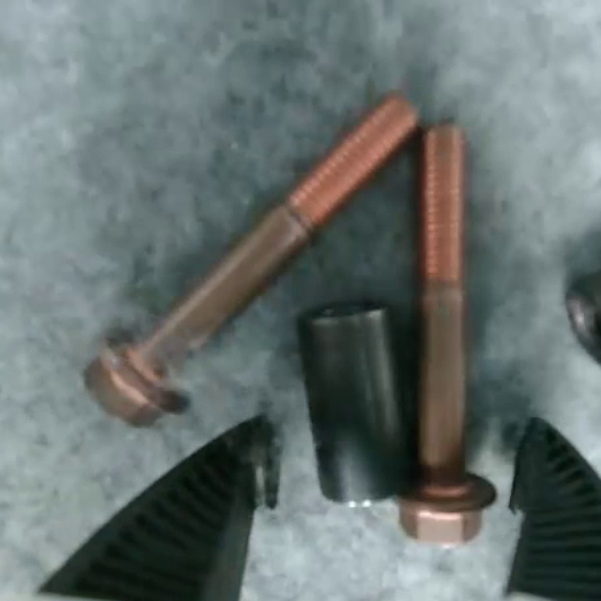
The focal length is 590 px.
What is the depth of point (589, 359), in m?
0.120
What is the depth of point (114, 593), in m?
0.079
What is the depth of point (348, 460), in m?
0.109
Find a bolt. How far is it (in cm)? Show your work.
Location: (128, 377)
Opposite edges: (107, 412), (369, 178)
Size in pixels = sqrt((369 - 107)^2 + (412 - 178)^2) = 351 px
Physical size: about 6.3 cm
Distance = focal length * physical size / size in pixels = 590 * 6.3 / 351 = 10.6 cm
